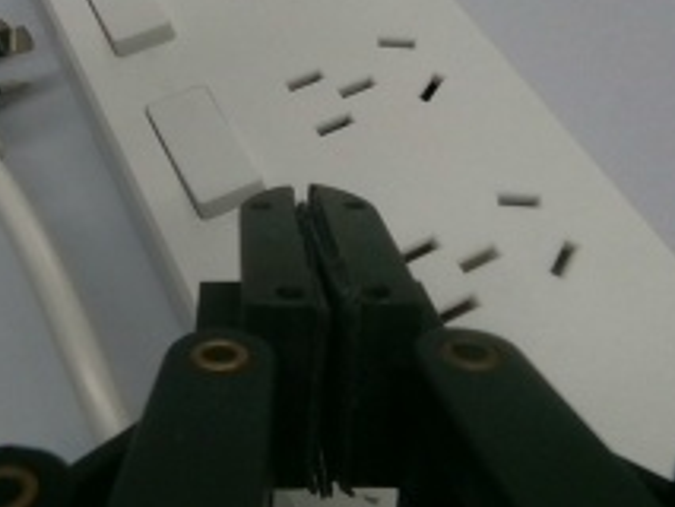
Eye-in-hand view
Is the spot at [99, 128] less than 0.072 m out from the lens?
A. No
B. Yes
A
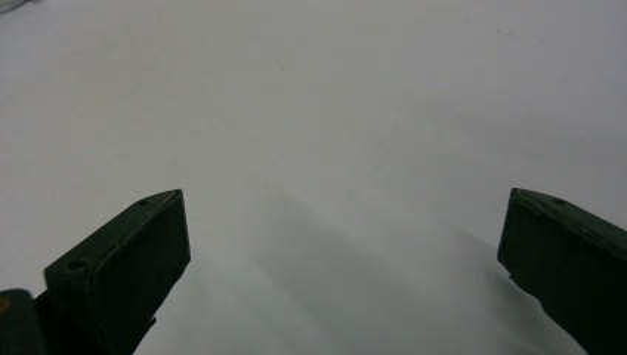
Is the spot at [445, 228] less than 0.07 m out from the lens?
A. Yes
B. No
B
